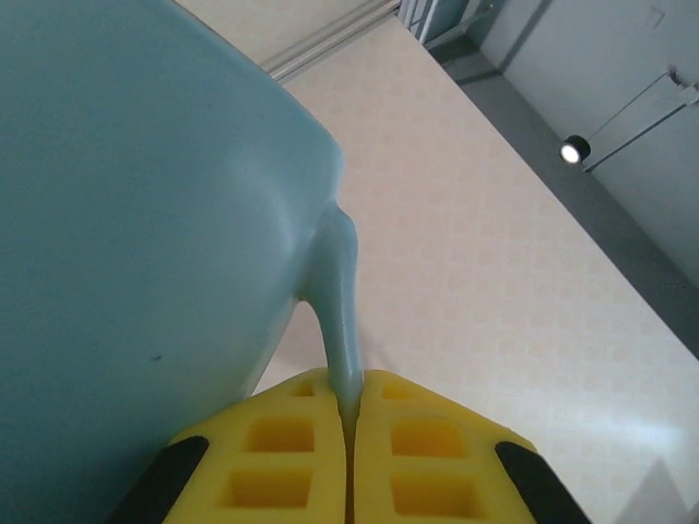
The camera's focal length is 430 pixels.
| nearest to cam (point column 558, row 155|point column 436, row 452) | point column 436, row 452 |
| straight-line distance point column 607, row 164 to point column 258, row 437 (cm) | 289 |
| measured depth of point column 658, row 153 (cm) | 217 |
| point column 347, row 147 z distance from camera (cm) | 74 |
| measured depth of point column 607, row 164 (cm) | 246 |
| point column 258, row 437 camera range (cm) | 7 |
